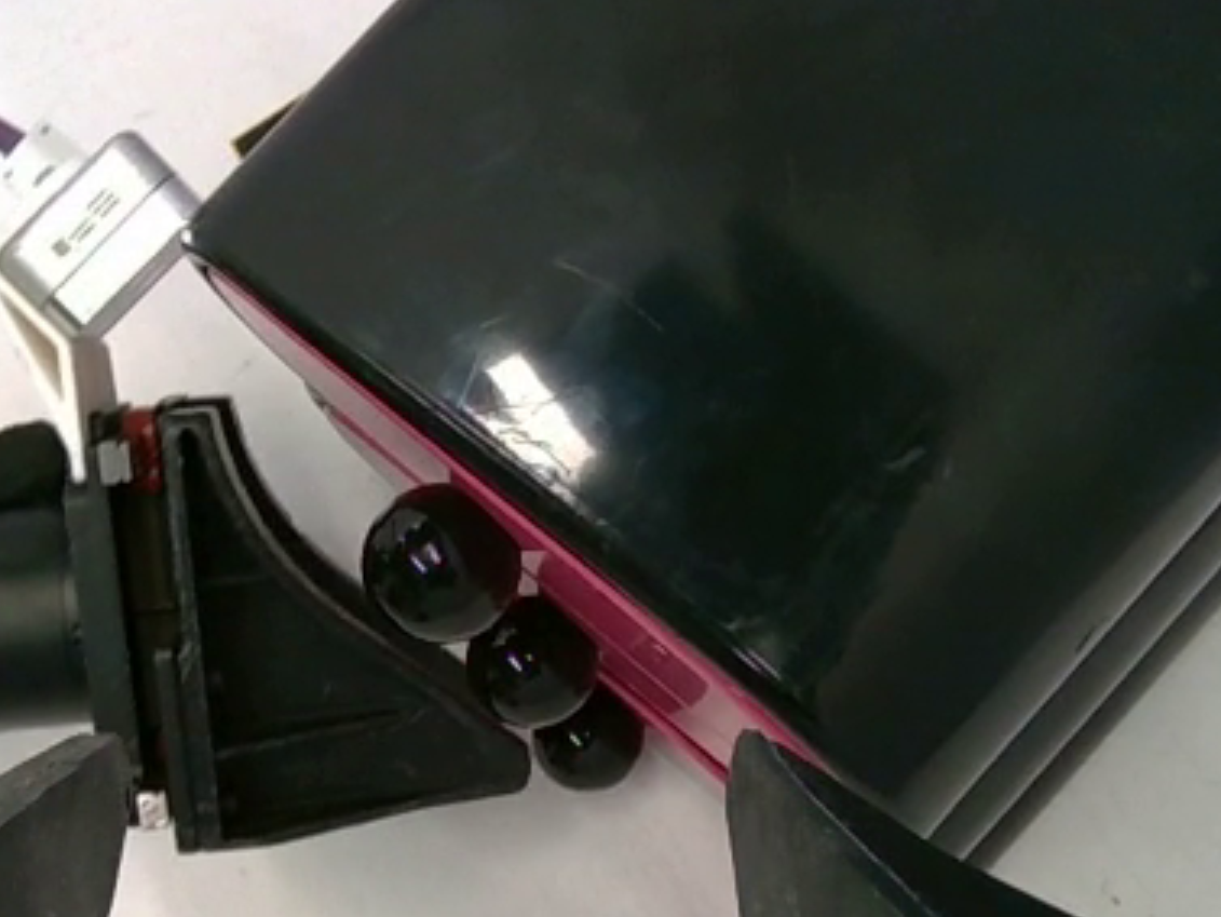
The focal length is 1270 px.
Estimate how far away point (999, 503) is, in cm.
18.3
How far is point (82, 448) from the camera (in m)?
0.283
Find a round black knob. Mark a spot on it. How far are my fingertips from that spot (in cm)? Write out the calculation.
Where the fingertips would meet: at (426, 766), depth ≈ 14.9 cm
Round black knob: at (438, 558), depth ≈ 24.2 cm
Forward = object depth − fingertip depth = 24.2 − 14.9 = 9.3 cm
Right of the fingertips ≈ -0.2 cm
Down from the fingertips ≈ -2.9 cm
Distance = √(forward² + right² + down²) = √(9.3² + (-0.2)² + (-2.9)²) = 9.7 cm
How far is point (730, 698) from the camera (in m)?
0.201
